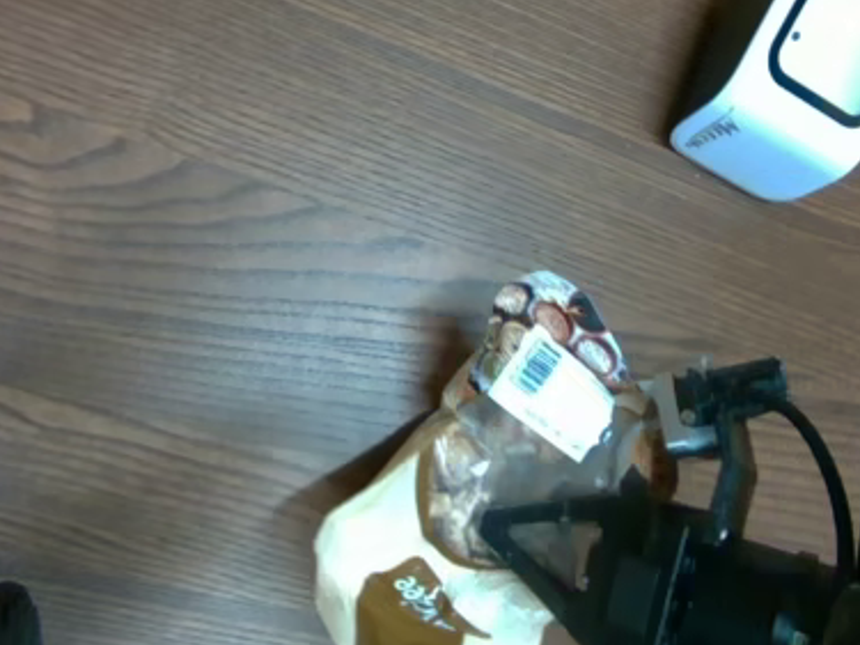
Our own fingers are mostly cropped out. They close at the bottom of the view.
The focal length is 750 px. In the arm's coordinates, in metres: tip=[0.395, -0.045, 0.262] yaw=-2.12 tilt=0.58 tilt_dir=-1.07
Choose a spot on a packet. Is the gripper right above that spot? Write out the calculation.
Packet: at (540, 430)
Going straight down, the gripper lands at: (244, 453)
Error right in the image ≈ 0.111 m
Error up in the image ≈ 0.015 m
Image right, in the arm's axes = (cos(yaw), sin(yaw)) = (cos(-2.12), sin(-2.12)) = (-0.522, -0.853)
Image up, in the arm's axes = (-sin(yaw), cos(yaw)) = (0.853, -0.522)
Move = error right * image right + error up * image up = 0.111 * (-0.522, -0.853) + 0.015 * (0.853, -0.522) = (-0.045, -0.103) m
Goal = tip + move = (0.395, -0.045) + (-0.045, -0.103) = (0.350, -0.148) m
Length of the move = sqrt((-0.045)^2 + (-0.103)^2) = 0.112 m
Lined up (within 0.02 m)? 0.112 >= 0.02, so no
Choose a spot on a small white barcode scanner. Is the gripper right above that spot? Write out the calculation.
Small white barcode scanner: at (819, 40)
Going straight down, the gripper lands at: (244, 453)
Error right in the image ≈ 0.266 m
Error up in the image ≈ 0.206 m
Image right, in the arm's axes = (cos(yaw), sin(yaw)) = (cos(-2.12), sin(-2.12)) = (-0.522, -0.853)
Image up, in the arm's axes = (-sin(yaw), cos(yaw)) = (0.853, -0.522)
Move = error right * image right + error up * image up = 0.266 * (-0.522, -0.853) + 0.206 * (0.853, -0.522) = (0.037, -0.334) m
Goal = tip + move = (0.395, -0.045) + (0.037, -0.334) = (0.432, -0.379) m
Length of the move = sqrt(0.037^2 + (-0.334)^2) = 0.336 m
Lined up (within 0.02 m)? 0.336 >= 0.02, so no
